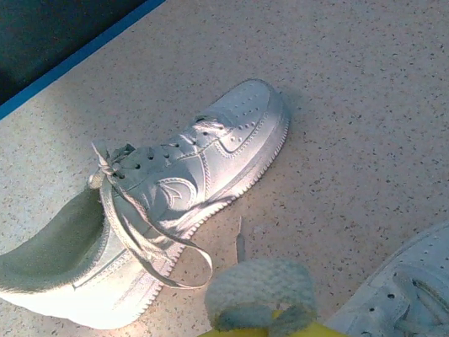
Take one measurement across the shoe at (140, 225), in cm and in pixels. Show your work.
Real size ≈ 26.6 cm
Edges: (60, 317), (265, 83)
Size in the image = √((265 − 60)² + (317 − 83)²) = 311 px
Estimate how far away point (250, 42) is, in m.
0.44
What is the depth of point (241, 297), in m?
0.07
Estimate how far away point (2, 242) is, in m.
0.39
